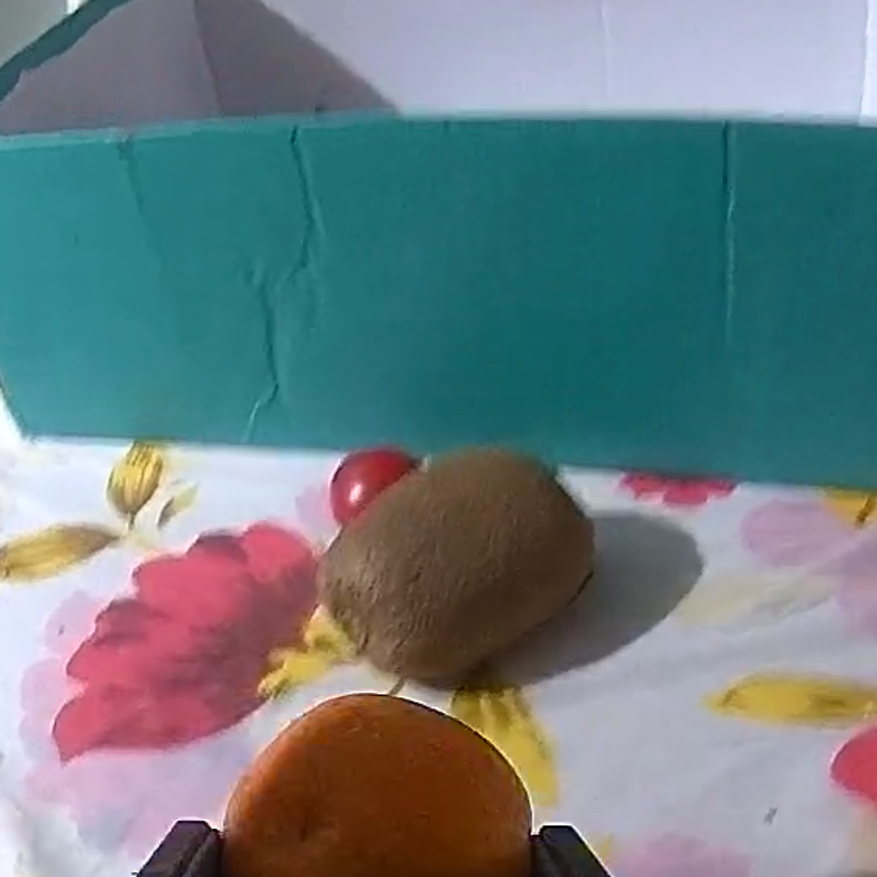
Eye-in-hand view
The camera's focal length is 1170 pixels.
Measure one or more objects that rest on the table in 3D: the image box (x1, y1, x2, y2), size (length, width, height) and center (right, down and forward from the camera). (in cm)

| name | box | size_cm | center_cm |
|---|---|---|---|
| brown kiwi | [320, 448, 595, 687] | [6.0, 4.0, 3.5] | [0.6, 3.5, 27.5] |

